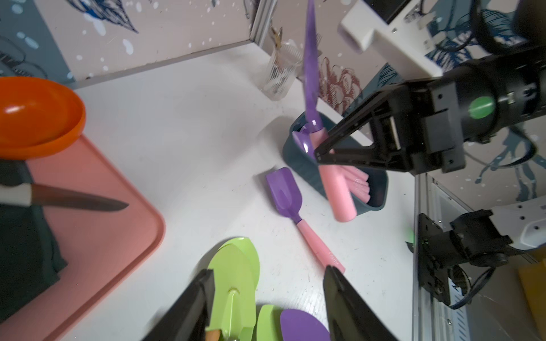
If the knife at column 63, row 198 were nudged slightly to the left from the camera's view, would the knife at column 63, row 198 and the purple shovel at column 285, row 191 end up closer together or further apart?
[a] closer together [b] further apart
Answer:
[b]
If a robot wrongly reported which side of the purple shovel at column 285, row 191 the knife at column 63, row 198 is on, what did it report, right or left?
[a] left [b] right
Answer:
[b]
